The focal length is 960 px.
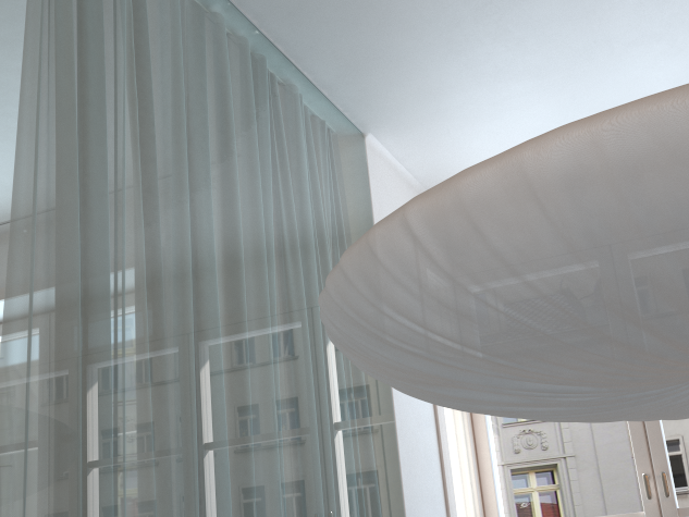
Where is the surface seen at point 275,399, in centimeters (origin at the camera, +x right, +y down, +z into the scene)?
(-18, 36, 245)

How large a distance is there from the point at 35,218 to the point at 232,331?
0.71m

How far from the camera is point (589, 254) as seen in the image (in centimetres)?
110

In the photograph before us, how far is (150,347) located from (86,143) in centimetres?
44

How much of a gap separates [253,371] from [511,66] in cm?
148

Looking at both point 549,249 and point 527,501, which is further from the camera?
point 527,501

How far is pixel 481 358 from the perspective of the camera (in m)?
1.38

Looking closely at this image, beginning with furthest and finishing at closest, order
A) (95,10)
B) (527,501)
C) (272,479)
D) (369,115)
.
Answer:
(527,501), (369,115), (272,479), (95,10)

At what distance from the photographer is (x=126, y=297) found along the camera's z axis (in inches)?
75.9

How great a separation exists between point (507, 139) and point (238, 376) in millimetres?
1863

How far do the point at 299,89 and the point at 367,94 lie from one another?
32 centimetres

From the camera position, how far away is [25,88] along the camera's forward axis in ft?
5.80

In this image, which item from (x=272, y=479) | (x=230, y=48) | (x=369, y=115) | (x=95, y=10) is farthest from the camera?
(x=369, y=115)

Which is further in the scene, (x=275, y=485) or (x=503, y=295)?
(x=275, y=485)

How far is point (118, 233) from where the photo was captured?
1949 mm

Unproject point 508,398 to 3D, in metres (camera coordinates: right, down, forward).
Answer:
(0.27, 0.23, 1.59)

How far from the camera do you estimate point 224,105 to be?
2.54 meters

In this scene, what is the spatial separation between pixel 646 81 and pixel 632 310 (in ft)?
8.01

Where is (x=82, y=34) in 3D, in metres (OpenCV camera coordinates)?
(-0.54, -0.46, 1.98)

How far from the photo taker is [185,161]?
2.28 meters

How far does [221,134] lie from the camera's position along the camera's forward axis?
2.49 m

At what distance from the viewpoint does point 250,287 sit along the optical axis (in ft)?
8.06

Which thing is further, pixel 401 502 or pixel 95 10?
pixel 401 502
